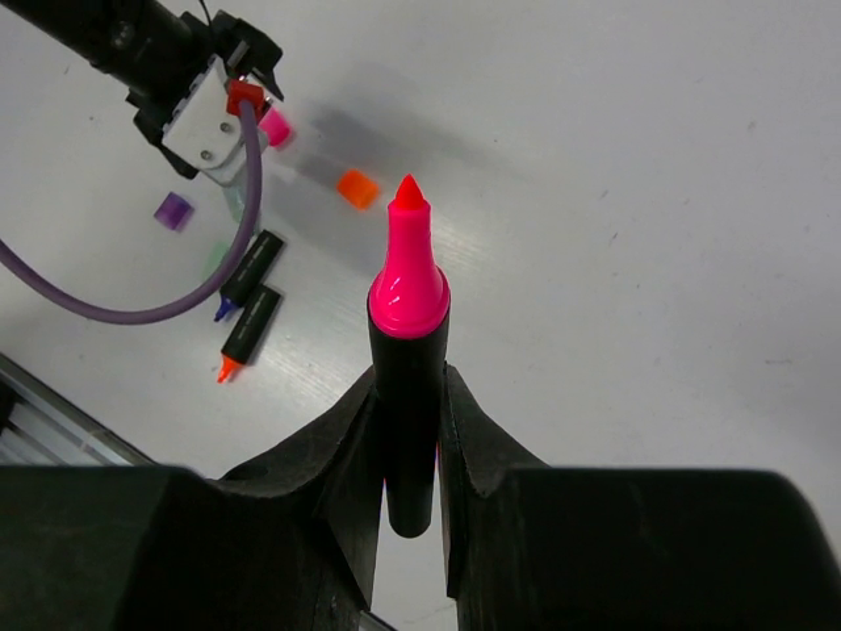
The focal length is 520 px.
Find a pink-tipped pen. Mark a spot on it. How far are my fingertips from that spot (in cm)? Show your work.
Where the fingertips would meet: pixel (412, 377), depth: about 14.9 cm
Pink-tipped pen: pixel (408, 296), depth: about 10.0 cm
Ahead = object depth - fingertip depth = 10.0 - 14.9 = -4.9 cm
Right of the fingertips: about 0.1 cm
Down from the fingertips: about -2.2 cm
Total distance = sqrt(ahead^2 + right^2 + down^2) = sqrt((-4.9)^2 + 0.1^2 + (-2.2)^2) = 5.4 cm
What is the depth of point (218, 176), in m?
0.31
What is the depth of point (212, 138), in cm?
29.9
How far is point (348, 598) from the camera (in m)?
0.07
